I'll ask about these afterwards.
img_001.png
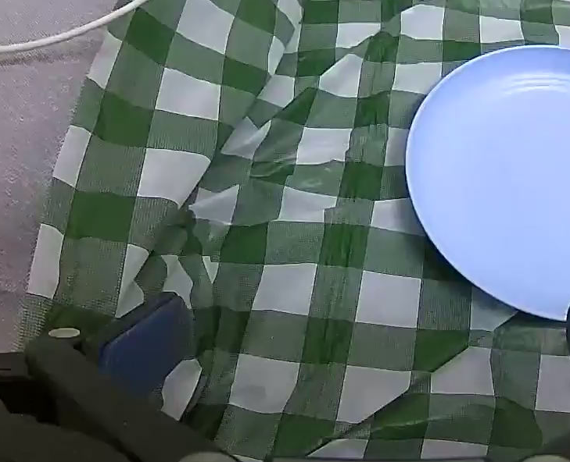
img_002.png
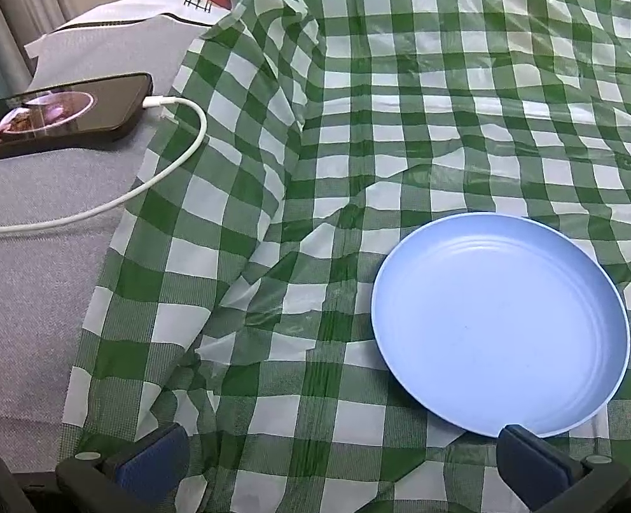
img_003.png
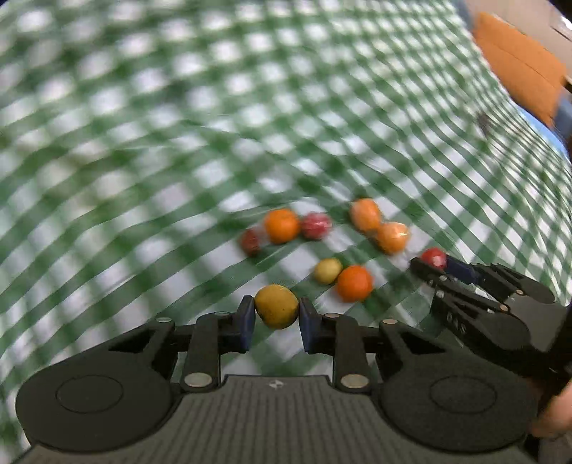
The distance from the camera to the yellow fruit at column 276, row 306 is 14 cm.
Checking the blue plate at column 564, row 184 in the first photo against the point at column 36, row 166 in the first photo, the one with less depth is the point at column 36, row 166 in the first photo.
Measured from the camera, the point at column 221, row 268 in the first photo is 34 cm away.
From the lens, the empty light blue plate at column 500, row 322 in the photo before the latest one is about 34 cm away.
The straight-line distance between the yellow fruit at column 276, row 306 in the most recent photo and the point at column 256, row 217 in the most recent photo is 19 cm.
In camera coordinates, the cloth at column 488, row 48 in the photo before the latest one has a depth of 55 cm.
